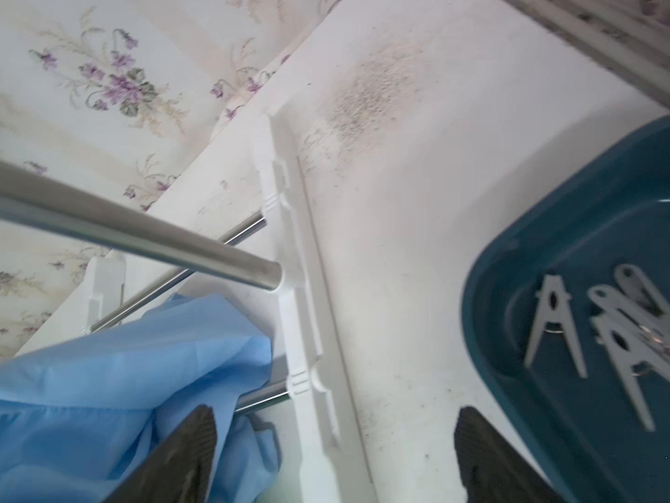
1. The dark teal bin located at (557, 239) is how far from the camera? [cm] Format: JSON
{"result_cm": 20}
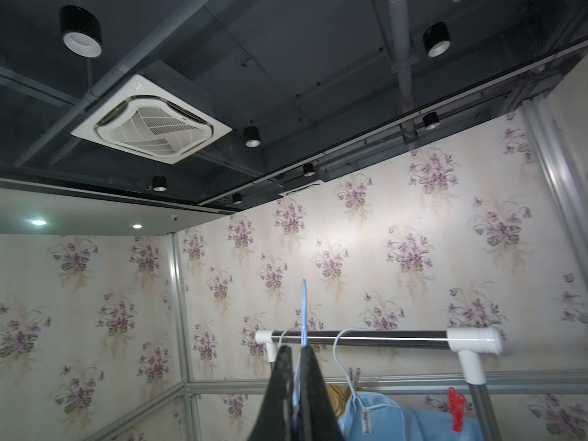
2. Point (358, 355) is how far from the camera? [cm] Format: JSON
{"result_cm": 73}
